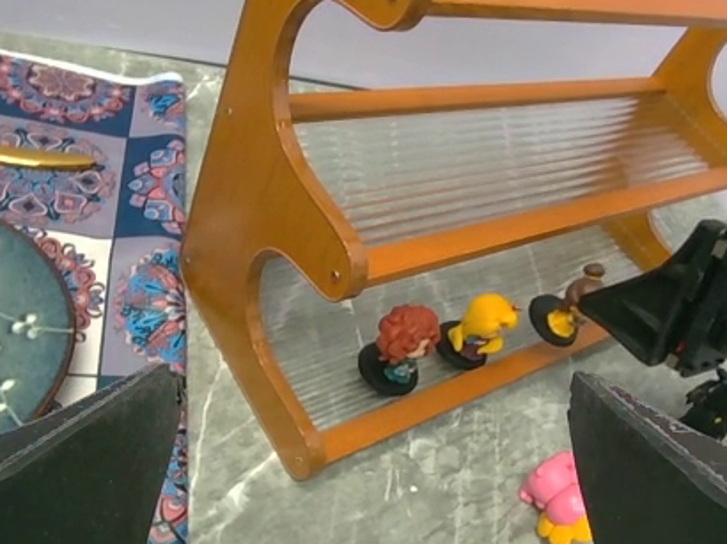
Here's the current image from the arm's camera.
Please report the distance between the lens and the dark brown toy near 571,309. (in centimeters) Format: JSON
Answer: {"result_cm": 51}
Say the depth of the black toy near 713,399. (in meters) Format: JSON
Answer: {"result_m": 0.58}
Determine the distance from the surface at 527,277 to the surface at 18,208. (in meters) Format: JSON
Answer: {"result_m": 0.44}
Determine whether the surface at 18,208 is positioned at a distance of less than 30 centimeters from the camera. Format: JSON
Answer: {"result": false}
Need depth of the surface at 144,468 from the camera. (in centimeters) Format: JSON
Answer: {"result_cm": 13}
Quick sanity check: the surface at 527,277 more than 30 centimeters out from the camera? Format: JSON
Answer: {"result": true}
